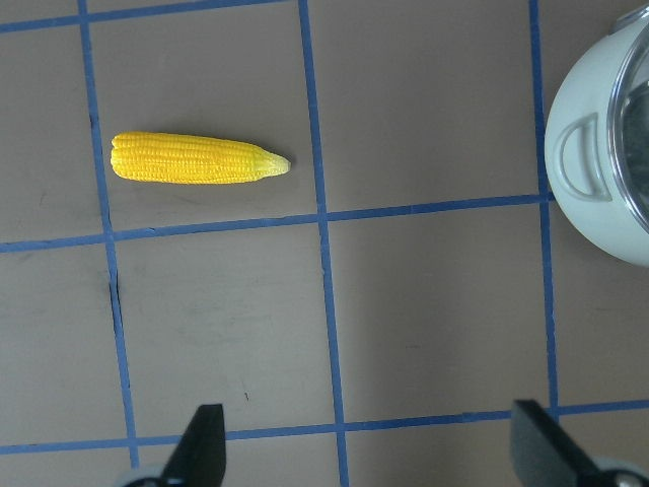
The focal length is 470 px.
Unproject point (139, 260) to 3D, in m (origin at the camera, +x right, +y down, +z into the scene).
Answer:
(-0.211, 0.020, 0.523)

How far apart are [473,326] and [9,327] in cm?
52.3

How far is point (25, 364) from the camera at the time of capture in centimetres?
53.5

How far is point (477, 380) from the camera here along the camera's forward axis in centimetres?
52.1

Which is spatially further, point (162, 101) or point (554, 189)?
point (162, 101)

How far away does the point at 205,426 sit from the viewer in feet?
0.43

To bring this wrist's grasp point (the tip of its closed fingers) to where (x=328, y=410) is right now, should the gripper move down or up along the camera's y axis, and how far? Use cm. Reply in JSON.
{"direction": "down", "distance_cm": 13.1}

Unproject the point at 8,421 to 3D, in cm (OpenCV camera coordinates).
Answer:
(-37.2, 20.8, 54.1)

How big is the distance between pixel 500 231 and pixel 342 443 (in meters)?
0.29

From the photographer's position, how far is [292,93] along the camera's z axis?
1.660 feet

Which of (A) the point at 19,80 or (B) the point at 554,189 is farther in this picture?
(A) the point at 19,80

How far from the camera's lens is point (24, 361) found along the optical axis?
0.54m

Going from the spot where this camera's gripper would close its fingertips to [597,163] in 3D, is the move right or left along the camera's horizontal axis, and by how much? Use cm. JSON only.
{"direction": "right", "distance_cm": 20.8}

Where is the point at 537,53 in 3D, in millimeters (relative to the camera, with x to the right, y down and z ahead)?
(221, -200, 494)

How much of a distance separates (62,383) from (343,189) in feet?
1.28

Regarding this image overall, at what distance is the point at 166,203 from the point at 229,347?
0.17m

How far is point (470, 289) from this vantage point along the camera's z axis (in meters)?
0.51

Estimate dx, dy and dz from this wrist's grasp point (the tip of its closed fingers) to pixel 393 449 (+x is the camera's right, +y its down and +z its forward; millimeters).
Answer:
(62, 176, 369)

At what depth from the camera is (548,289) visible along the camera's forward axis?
51.1 cm

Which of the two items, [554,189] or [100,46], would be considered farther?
[100,46]

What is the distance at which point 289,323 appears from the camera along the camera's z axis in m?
0.52

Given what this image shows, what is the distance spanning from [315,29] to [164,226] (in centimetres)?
26.9

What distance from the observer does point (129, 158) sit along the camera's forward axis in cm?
46.9

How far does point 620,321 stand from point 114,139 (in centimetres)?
57.0

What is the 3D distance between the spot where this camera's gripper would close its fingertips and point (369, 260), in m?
0.36
